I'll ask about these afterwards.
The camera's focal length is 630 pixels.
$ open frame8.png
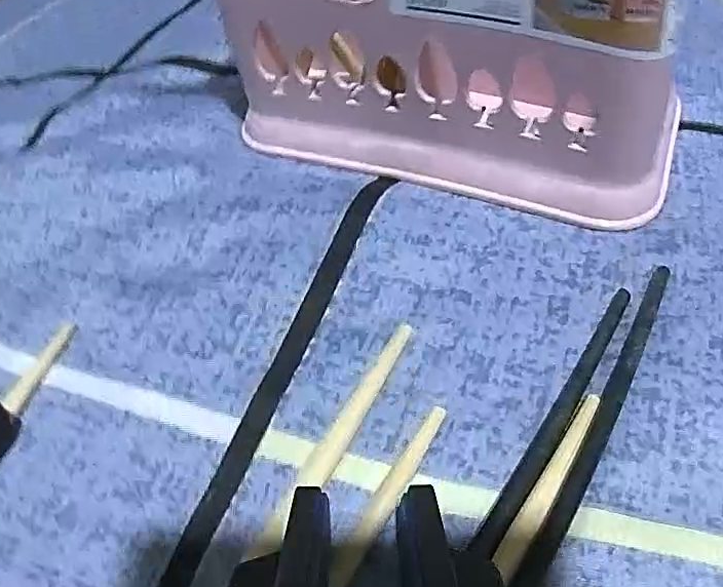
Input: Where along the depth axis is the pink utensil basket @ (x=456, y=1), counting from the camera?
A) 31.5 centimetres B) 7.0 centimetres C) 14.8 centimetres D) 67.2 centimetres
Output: C)
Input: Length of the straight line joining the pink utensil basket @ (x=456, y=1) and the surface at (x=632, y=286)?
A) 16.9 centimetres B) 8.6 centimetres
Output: B)
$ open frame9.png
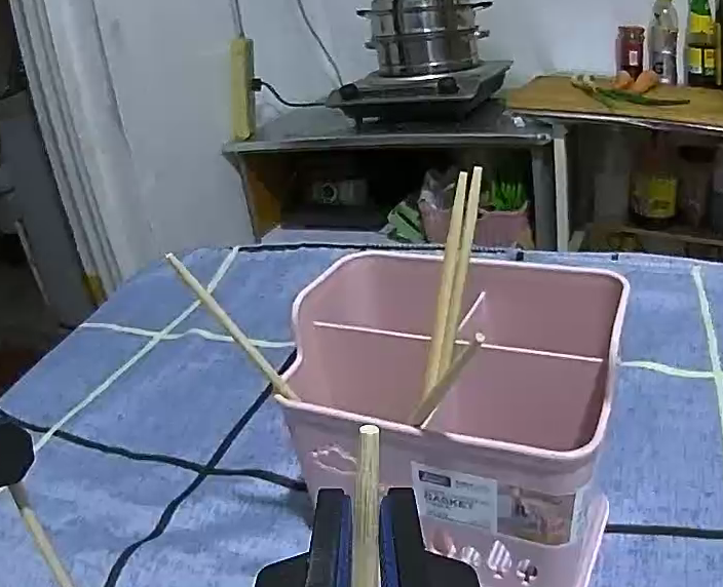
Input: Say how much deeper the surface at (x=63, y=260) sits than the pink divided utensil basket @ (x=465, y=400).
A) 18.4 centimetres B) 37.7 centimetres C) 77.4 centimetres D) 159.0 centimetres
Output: D)
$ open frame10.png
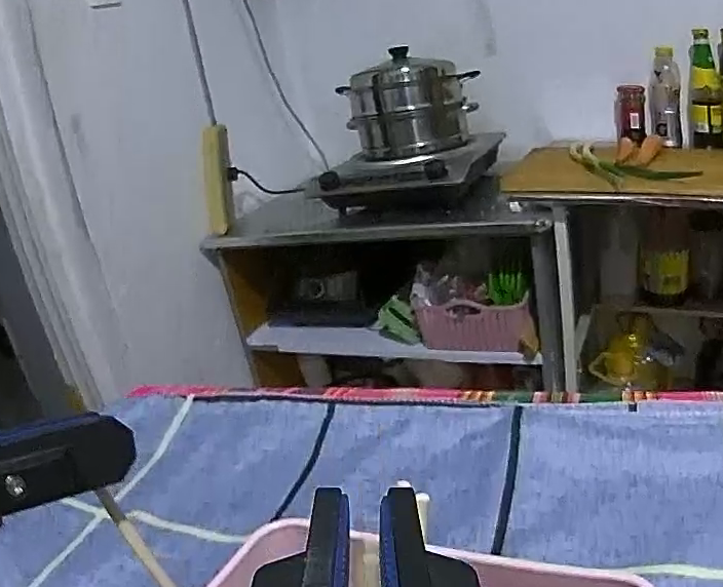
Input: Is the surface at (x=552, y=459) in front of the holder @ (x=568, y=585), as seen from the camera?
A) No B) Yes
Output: A)
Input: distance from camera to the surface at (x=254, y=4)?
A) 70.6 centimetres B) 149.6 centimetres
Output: B)
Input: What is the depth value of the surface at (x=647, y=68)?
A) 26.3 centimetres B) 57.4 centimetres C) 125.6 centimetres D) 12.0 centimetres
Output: C)
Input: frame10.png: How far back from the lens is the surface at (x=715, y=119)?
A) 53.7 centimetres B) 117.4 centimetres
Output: B)
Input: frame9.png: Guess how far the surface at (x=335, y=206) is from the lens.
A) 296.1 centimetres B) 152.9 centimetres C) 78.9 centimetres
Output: B)
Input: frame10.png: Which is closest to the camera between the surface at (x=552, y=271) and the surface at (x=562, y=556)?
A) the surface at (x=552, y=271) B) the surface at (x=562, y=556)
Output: B)
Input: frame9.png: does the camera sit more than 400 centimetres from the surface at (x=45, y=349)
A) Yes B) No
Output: B)
